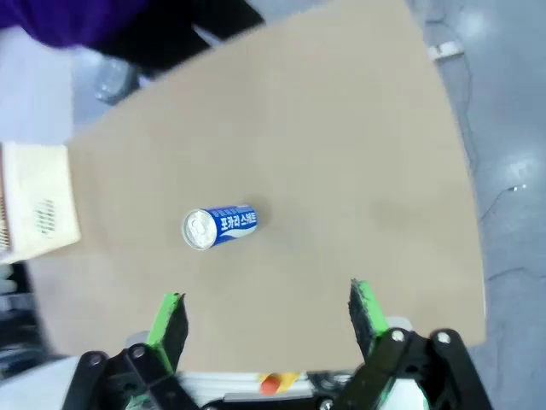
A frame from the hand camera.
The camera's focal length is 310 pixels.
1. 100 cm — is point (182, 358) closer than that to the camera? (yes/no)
Yes
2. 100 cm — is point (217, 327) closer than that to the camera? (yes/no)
Yes
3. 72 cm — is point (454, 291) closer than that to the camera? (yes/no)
Yes
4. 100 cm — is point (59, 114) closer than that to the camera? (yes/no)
No
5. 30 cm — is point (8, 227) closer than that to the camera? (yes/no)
No
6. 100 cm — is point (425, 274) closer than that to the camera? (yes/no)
Yes
